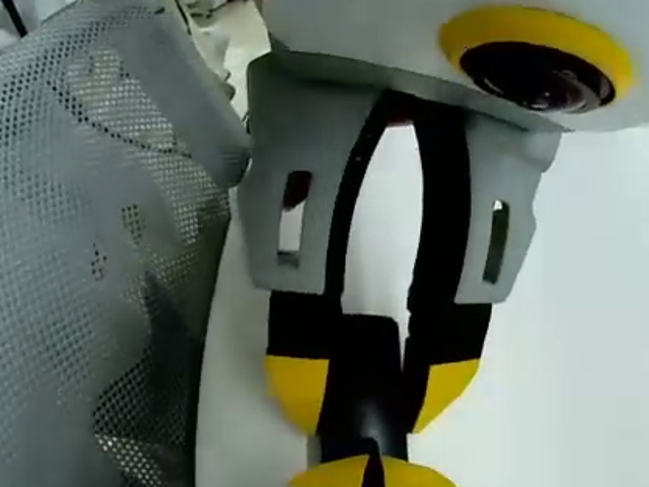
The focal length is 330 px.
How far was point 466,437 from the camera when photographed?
0.129 metres

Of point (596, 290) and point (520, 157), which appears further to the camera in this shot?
point (596, 290)

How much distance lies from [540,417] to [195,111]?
0.954 ft

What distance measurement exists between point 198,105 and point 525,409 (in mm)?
281

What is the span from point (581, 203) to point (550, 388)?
0.185 metres

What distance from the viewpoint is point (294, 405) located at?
12.1cm

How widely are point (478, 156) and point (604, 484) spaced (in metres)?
0.206

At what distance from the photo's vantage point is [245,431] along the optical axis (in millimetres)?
131

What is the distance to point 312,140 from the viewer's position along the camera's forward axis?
0.086 m

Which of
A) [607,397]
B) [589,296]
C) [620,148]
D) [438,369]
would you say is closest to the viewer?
[438,369]

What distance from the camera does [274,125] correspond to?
0.276 ft

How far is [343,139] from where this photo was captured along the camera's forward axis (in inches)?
3.37

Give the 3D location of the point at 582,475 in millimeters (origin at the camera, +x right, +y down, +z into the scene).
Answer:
(146, 128, 108)

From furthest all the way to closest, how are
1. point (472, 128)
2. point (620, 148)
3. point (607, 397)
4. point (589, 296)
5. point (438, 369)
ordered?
point (620, 148)
point (589, 296)
point (607, 397)
point (438, 369)
point (472, 128)

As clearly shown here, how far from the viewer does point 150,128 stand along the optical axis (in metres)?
0.178

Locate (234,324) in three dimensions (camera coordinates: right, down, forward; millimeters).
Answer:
(-47, 40, 161)

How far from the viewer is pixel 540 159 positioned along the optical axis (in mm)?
87

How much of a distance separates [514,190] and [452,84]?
0.149 ft

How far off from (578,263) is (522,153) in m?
0.169

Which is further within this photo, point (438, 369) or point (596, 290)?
point (596, 290)

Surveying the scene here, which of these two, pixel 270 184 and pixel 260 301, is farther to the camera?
pixel 260 301

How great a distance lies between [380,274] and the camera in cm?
18.1

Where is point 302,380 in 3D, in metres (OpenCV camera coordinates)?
(-0.009, 0.051, 0.116)
